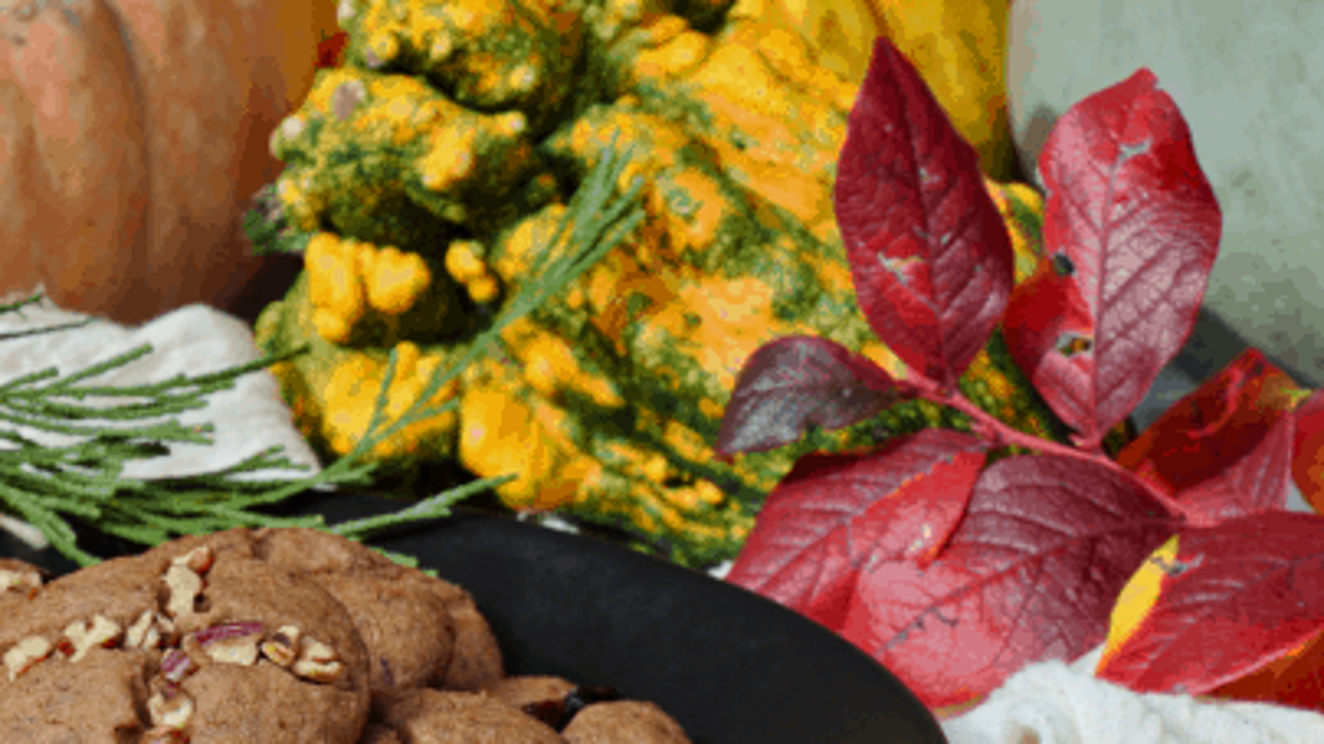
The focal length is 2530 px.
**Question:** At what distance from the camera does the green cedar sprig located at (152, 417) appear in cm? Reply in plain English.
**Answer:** In this image, the depth of the green cedar sprig located at (152, 417) is roughly 52.9 centimeters.

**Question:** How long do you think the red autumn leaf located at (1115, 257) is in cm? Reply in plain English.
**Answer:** At full length, the red autumn leaf located at (1115, 257) measures close to 6.8 centimeters.

